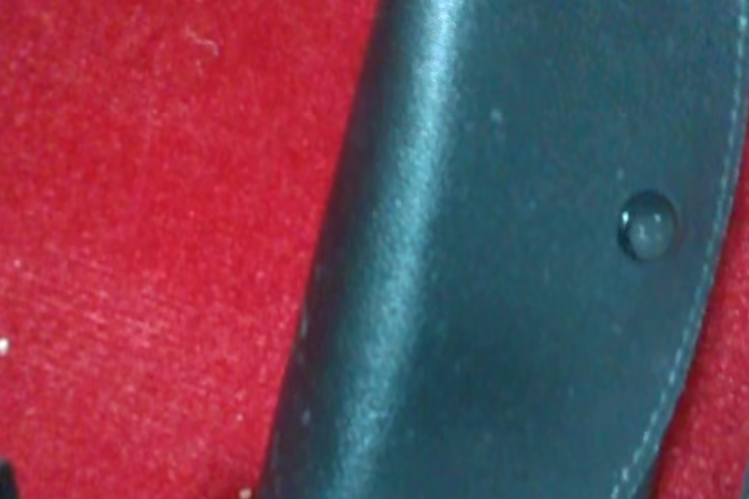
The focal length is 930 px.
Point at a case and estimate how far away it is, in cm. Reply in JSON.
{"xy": [530, 254], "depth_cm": 13.5}
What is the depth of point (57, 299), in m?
0.174
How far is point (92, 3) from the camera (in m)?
0.168
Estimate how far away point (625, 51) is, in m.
0.134
